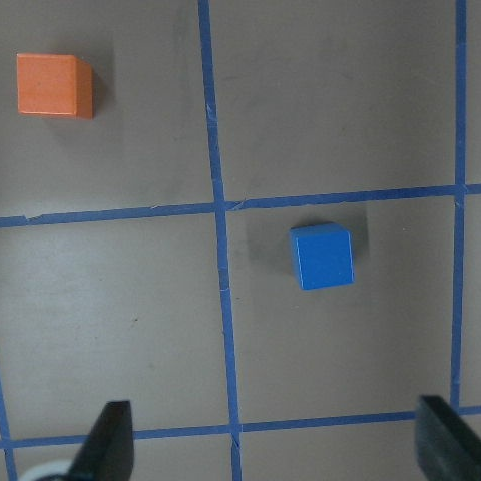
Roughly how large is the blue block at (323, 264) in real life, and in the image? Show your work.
Actual size ≈ 5.7 cm
Edges: (318, 226), (327, 286)
Size in pixels = √((327 - 318)² + (286 - 226)²) = 61 px
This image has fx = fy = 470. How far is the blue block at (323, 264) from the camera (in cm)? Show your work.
Depth = focal length · actual size / size in pixels = 470 · 5.7 / 61 = 43.9 cm
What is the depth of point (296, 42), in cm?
42.9
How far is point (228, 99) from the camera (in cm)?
43.7
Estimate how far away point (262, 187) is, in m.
0.452
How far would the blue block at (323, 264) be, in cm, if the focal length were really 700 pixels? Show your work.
Depth = focal length · actual size / size in pixels = 700 · 5.7 / 61 = 65.4 cm
